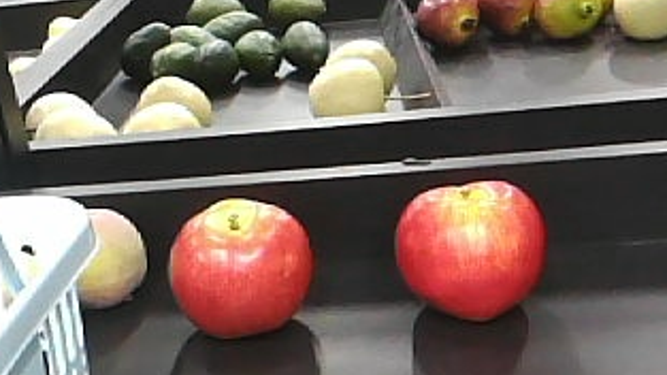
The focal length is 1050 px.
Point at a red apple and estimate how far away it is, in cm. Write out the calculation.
Position in the image: (472, 239)
Endpoints: (397, 251), (544, 251)
Apparent size = 544 − 397 = 147 px
Physical size ≈ 9.5 cm
Depth = focal length × physical size ÷ apparent size = 1050 × 9.5 ÷ 147 = 67.9 cm
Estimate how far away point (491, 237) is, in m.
0.666
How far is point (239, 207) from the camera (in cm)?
71.6
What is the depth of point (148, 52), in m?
1.322
